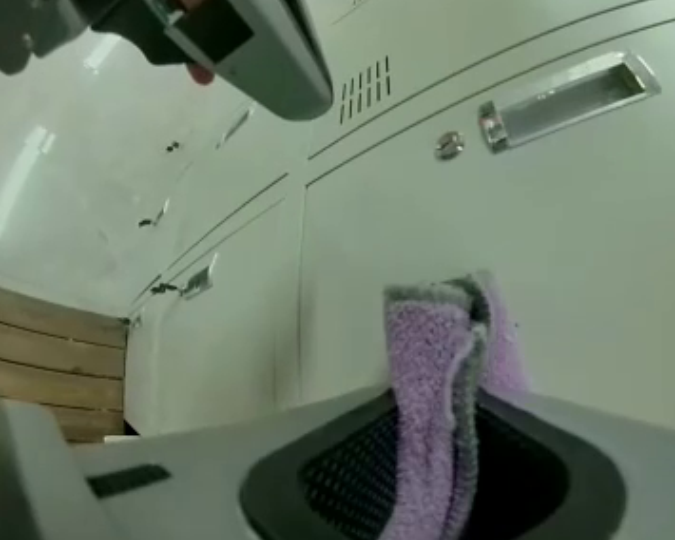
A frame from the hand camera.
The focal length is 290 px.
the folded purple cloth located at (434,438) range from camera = 8 cm
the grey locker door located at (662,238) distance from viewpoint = 7 cm
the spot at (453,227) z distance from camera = 15 cm
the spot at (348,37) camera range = 31 cm
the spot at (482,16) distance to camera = 17 cm
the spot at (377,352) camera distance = 17 cm
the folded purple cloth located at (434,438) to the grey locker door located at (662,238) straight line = 12 cm
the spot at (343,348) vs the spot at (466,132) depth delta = 3 cm
